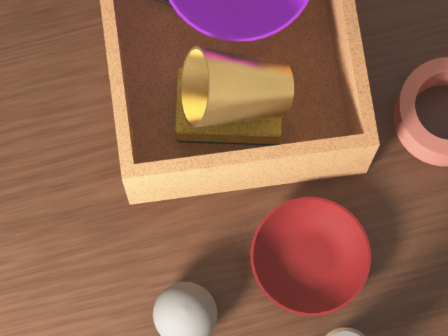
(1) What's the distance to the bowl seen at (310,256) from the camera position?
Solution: about 4.6 feet
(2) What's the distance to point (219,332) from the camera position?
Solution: about 4.5 feet
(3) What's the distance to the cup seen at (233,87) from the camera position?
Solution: about 4.3 feet
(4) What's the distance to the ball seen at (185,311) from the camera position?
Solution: about 4.3 feet
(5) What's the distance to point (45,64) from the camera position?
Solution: about 4.7 feet
